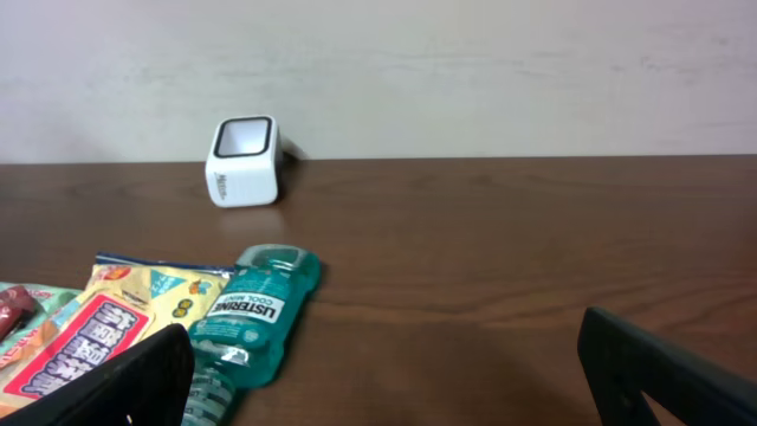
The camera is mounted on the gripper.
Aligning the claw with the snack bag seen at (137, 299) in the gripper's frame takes 19.3 cm left and 12.2 cm down.
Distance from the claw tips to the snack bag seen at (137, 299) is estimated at 28.9 cm.
